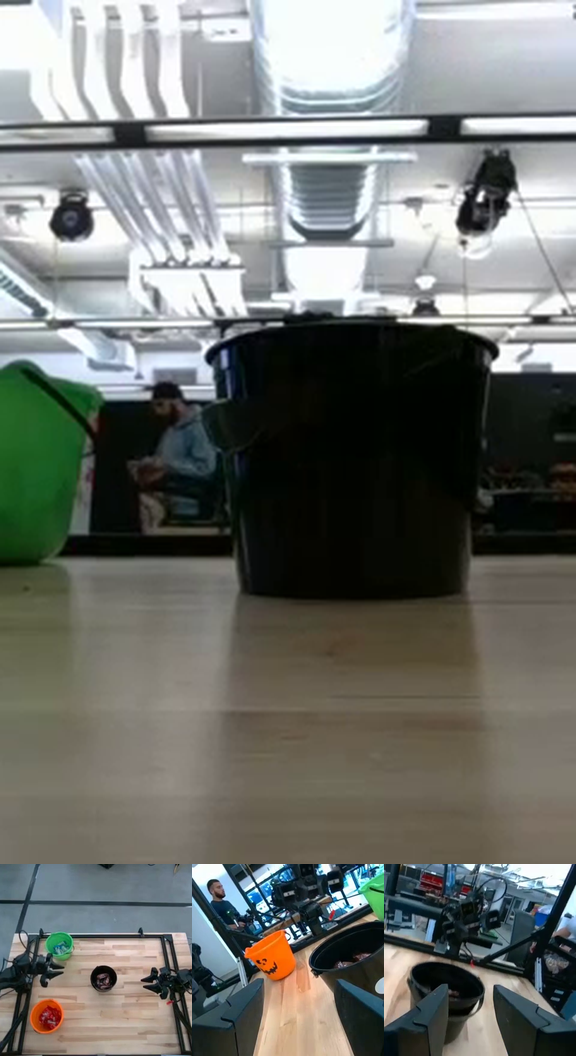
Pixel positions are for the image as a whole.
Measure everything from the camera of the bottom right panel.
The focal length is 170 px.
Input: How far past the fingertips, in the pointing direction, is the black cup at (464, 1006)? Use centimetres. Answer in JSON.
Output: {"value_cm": 14.0}
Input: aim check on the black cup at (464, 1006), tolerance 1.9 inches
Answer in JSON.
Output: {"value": false}
